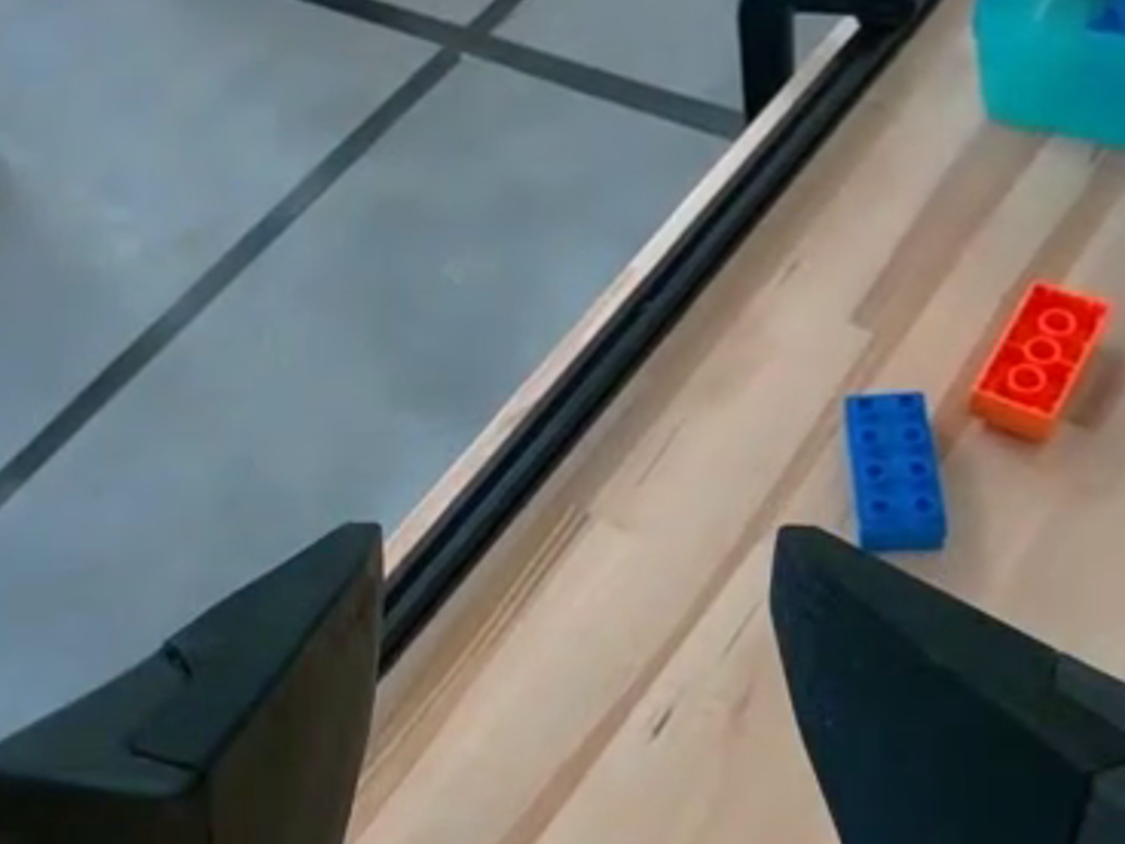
Operator: At a 3 inches opening, is the blue block at (888, 435) too wide for the gripper fingers? Answer yes or no.
Robot: No.
Operator: How far should the red-orange block at (1043, 347) move left/right, up/down and forward/back, in the camera's frame, to reach where the blue block at (888, 435) is?
Robot: Left 2.6 inches / down 1.4 inches / back 0.2 inches.
